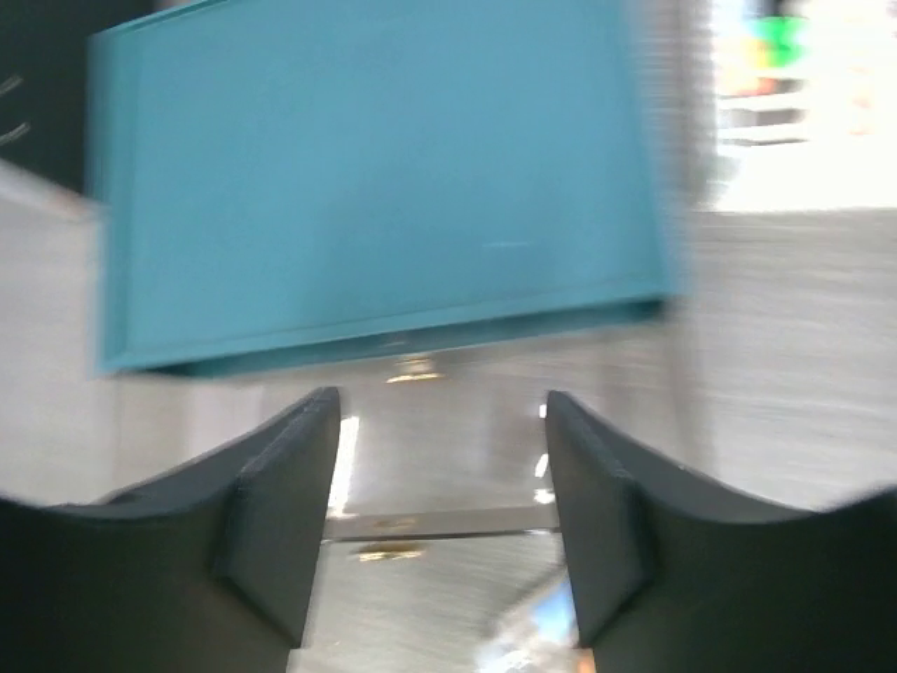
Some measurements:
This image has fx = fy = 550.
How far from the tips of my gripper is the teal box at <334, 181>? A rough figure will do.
0.19 m
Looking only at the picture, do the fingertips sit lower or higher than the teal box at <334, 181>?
lower
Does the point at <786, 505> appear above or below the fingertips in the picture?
below
